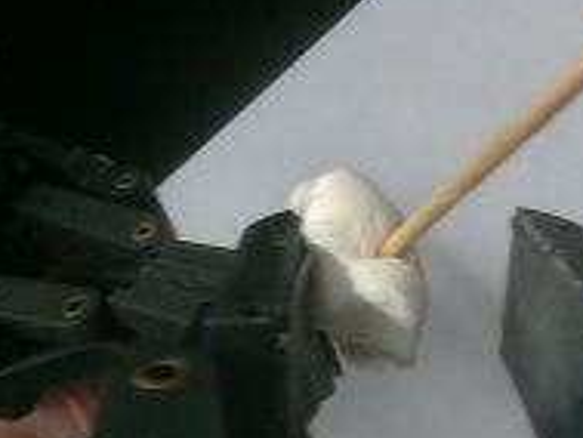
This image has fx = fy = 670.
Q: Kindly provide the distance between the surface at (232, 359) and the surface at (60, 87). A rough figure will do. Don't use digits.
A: Ninety-four centimetres.
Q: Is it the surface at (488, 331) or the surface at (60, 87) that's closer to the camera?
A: The surface at (488, 331).
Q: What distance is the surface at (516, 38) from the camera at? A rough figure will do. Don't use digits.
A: Thirty-three centimetres.
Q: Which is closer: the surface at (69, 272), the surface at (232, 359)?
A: The surface at (232, 359).
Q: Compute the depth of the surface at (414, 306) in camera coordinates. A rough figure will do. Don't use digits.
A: Ten centimetres.
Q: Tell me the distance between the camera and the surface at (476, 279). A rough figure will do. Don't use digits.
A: Twenty-six centimetres.
